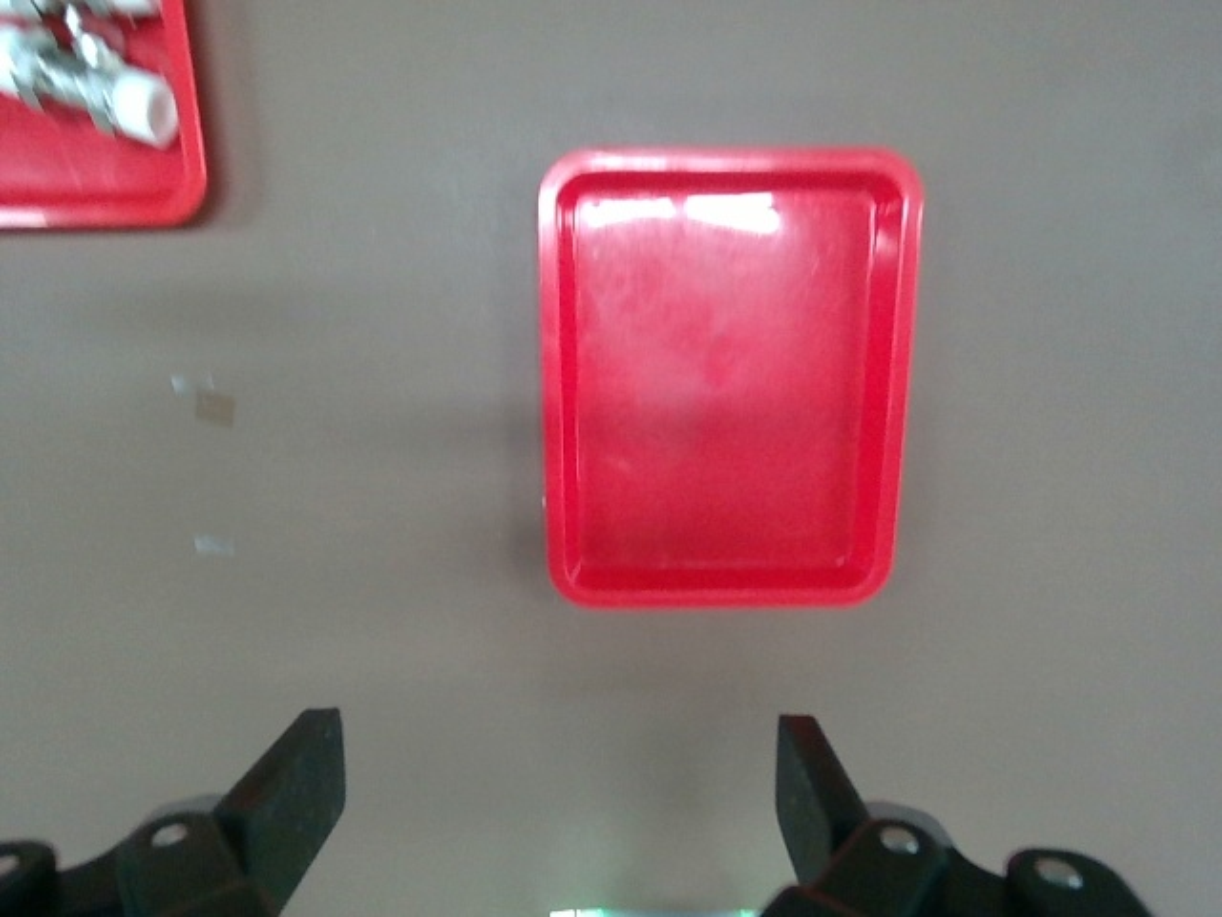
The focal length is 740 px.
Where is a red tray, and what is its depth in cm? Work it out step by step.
Location: (728, 291)
Edges: (731, 151), (731, 604)
Size in the image = 604 − 151 = 453 px
True size ≈ 32.8 cm
Depth = focal length × true size / size in the image = 740 × 32.8 / 453 = 53.6 cm
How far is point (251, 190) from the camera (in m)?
0.53
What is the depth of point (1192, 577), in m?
0.60
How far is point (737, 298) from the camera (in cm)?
54.6
